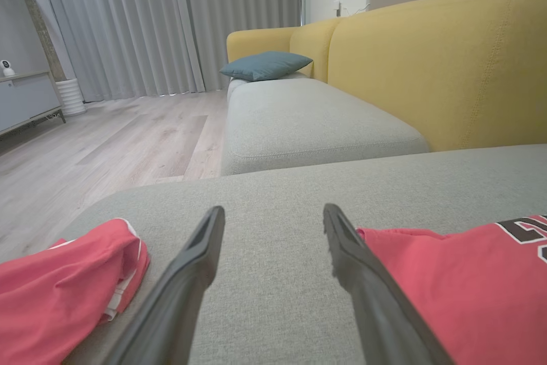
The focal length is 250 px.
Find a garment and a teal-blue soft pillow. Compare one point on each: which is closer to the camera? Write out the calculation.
Garment: at (500, 281), depth ≈ 17.4 cm
Teal-blue soft pillow: at (271, 65), depth ≈ 157.8 cm
Depths: 17.4 < 157.8
Closer to the camera: garment
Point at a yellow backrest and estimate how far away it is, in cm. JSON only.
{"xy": [468, 62], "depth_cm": 56.3}
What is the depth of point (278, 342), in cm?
19.4
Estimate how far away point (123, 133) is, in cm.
199.4
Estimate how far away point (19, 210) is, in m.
1.096
